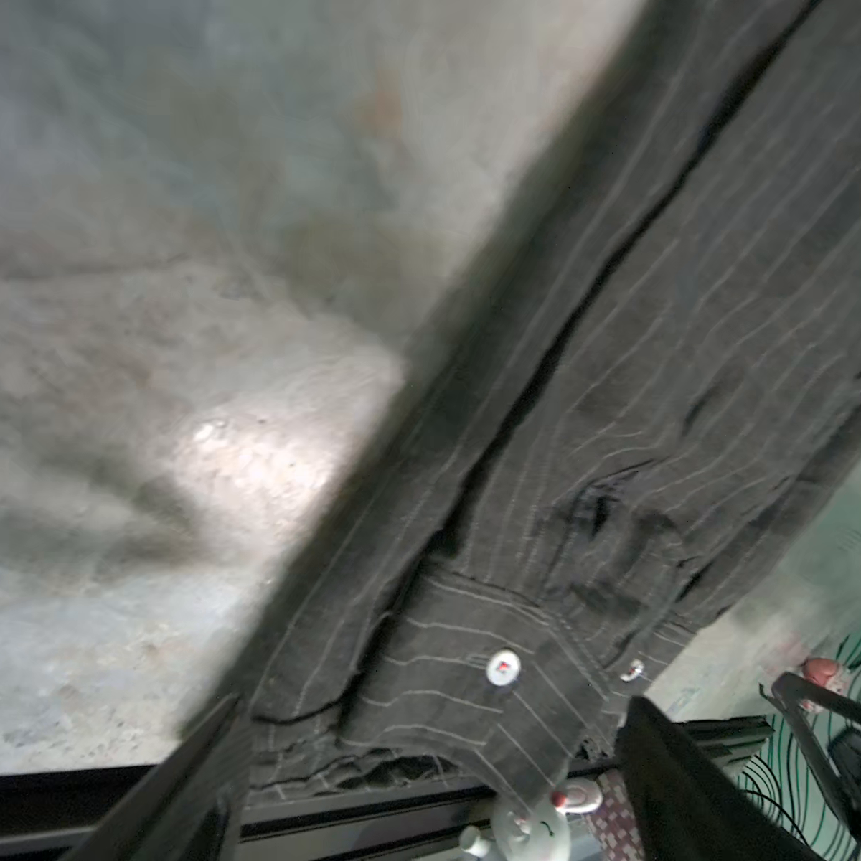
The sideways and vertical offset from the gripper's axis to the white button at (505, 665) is 2.5 cm to the right and 4.7 cm down.
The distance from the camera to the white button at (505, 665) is 16.2 cm.
